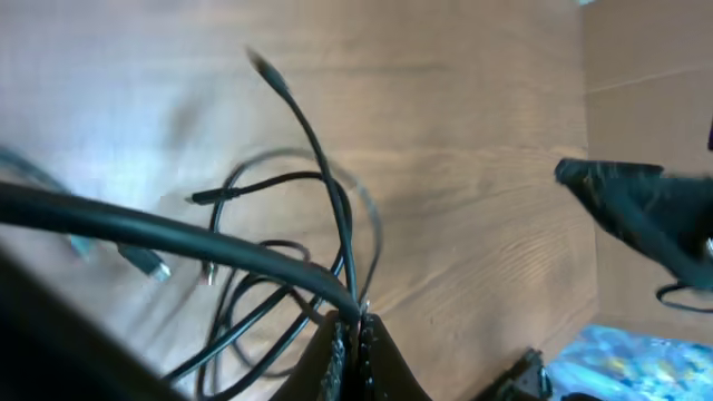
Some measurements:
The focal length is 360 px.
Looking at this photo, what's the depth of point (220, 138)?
Roughly 29.6 cm.
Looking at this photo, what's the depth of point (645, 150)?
Roughly 81.9 cm.
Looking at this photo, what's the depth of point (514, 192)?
Roughly 63.2 cm.
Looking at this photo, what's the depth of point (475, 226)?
Roughly 54.4 cm.
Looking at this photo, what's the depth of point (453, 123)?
Roughly 51.7 cm.
